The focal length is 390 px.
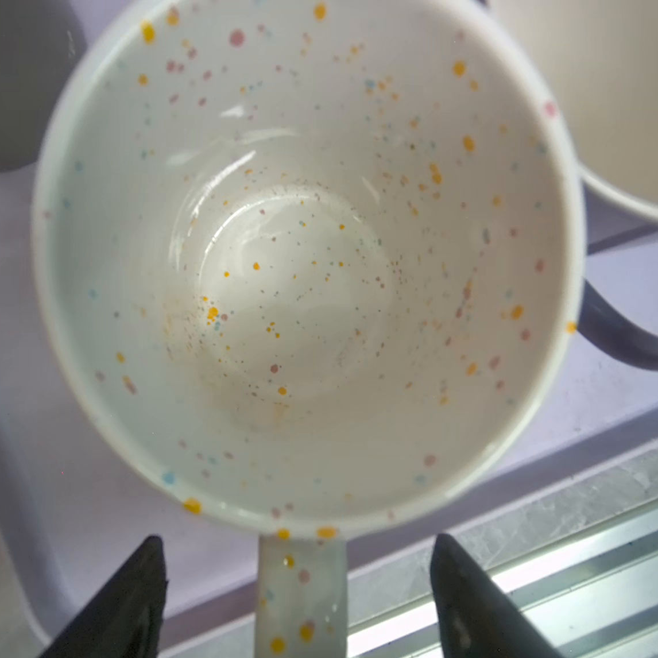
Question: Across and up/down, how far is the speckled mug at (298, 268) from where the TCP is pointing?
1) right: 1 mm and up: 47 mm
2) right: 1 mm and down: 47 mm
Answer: 1

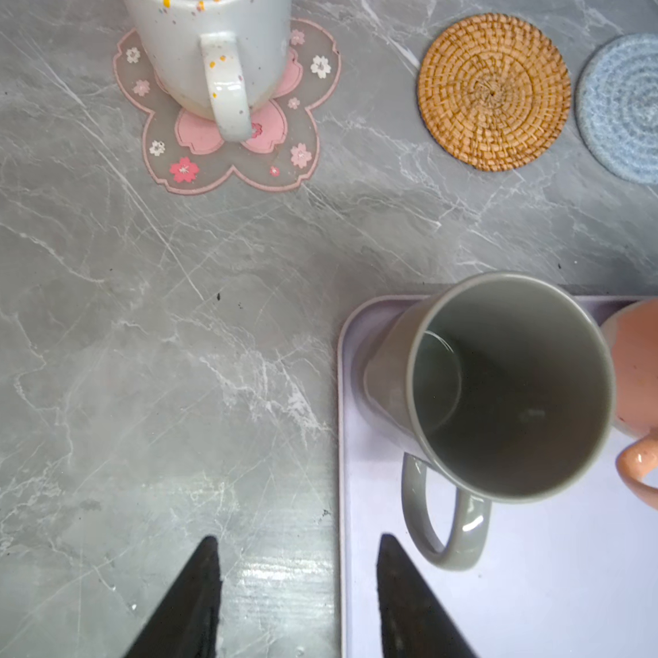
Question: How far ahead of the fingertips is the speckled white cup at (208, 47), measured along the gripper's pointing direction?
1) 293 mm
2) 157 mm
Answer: 2

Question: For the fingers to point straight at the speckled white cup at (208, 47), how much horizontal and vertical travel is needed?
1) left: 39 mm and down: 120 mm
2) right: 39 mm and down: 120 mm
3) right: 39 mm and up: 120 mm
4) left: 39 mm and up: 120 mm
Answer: 4

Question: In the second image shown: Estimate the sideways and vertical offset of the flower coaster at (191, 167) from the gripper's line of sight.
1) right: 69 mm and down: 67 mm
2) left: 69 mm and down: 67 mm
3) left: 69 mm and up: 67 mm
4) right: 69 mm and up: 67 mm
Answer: 3

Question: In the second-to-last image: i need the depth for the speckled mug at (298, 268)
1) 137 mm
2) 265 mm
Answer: 1

